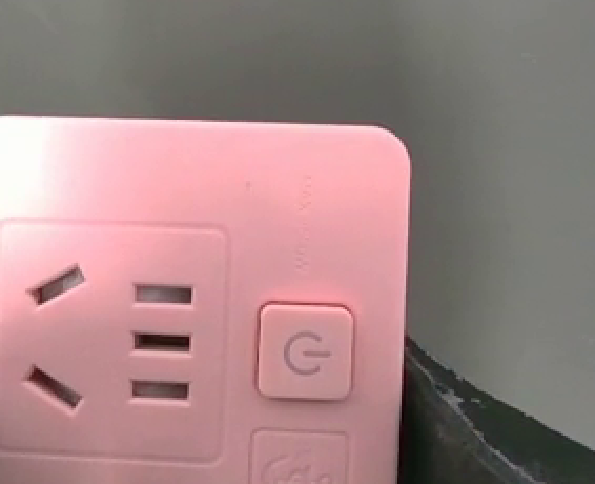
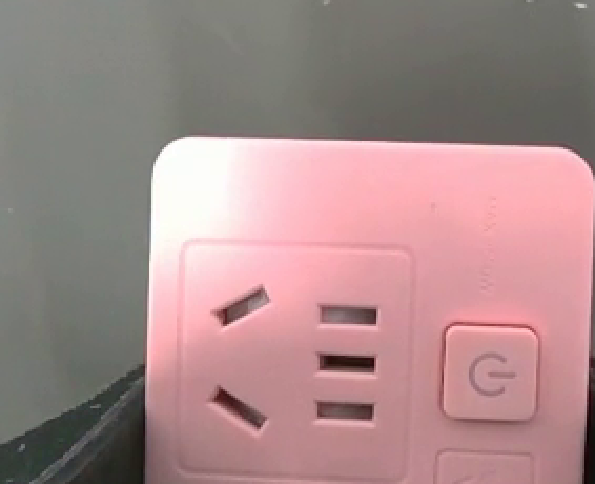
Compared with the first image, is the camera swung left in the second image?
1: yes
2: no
1
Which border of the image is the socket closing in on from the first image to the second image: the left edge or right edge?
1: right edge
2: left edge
1
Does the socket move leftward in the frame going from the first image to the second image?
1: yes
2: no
2
